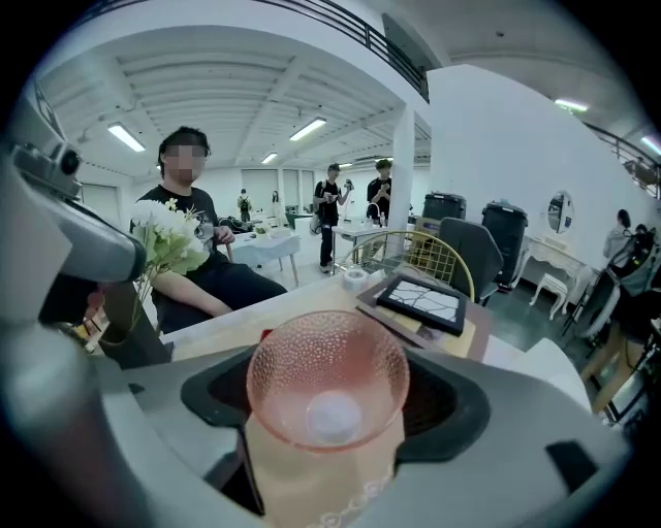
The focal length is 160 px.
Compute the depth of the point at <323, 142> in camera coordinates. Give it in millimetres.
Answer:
Somewhere near 3191 millimetres.
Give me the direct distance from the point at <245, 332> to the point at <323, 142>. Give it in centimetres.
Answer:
My estimate is 432.4 centimetres.
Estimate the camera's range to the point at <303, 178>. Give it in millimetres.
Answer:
4971 millimetres from the camera.
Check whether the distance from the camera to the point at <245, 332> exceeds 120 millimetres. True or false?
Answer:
True.
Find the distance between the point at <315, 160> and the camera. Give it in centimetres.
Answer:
About 458.8 centimetres from the camera.
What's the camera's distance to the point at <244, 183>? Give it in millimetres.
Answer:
Maybe 4332 millimetres.
